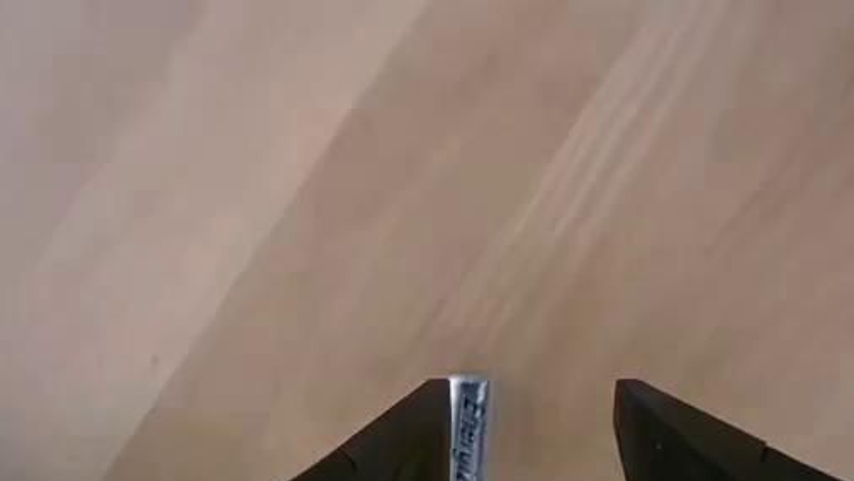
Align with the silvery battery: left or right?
Left
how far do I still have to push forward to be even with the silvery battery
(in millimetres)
26 millimetres
